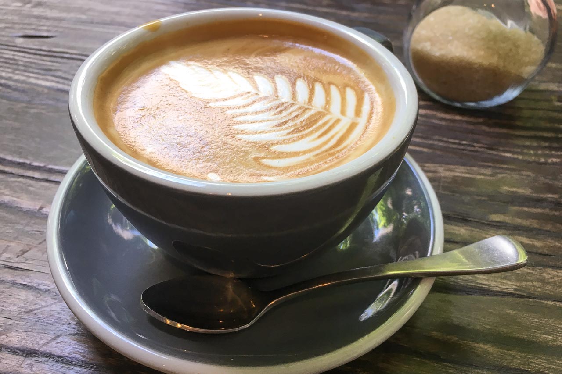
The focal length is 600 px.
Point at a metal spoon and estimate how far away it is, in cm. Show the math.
Location: (253, 302)
Edges: (146, 311), (523, 252)
Size in the image = √((523 - 146)² + (311 - 252)²) = 382 px
Real size ≈ 13.1 cm
Depth = focal length × real size / size in the image = 600 × 13.1 / 382 = 20.6 cm
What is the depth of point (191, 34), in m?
0.267
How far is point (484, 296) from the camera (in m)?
0.221
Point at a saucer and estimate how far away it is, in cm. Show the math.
Location: (282, 332)
Edges: (55, 282), (429, 287)
Size in the image = √((429 - 55)² + (287 - 282)²) = 374 px
Real size ≈ 13.0 cm
Depth = focal length × real size / size in the image = 600 × 13.0 / 374 = 20.9 cm
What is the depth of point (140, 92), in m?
0.239
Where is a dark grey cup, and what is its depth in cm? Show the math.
Location: (243, 208)
Edges: (91, 168), (389, 179)
Size in the image = √((389 - 91)² + (179 - 168)²) = 298 px
Real size ≈ 9.4 cm
Depth = focal length × real size / size in the image = 600 × 9.4 / 298 = 18.9 cm
